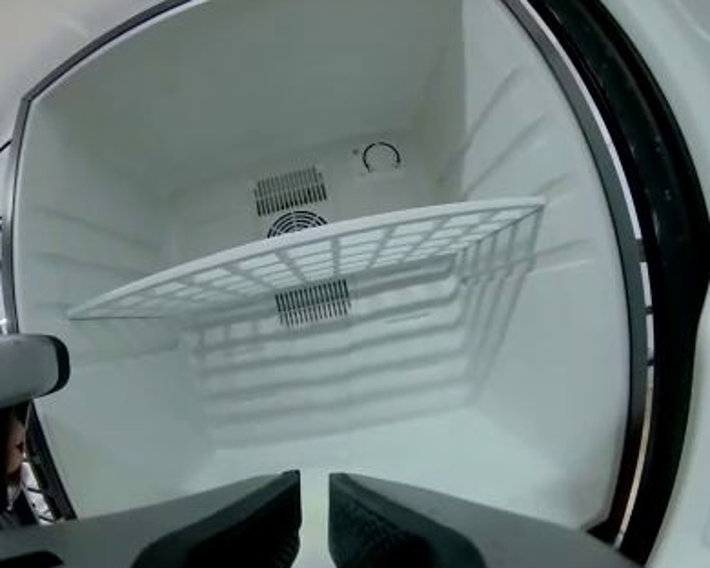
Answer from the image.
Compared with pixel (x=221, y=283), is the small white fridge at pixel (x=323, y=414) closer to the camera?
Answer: No
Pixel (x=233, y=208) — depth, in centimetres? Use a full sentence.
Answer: Measured from the camera, pixel (x=233, y=208) is 34.2 cm away.
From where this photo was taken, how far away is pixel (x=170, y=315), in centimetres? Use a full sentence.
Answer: In this image, the depth of pixel (x=170, y=315) is roughly 28.3 cm.
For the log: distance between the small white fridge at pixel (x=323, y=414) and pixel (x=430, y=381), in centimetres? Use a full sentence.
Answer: The distance of the small white fridge at pixel (x=323, y=414) from pixel (x=430, y=381) is about 14.0 cm.
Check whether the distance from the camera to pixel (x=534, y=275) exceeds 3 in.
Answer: Yes
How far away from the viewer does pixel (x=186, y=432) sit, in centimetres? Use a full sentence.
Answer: In camera coordinates, pixel (x=186, y=432) has a depth of 25.6 cm.
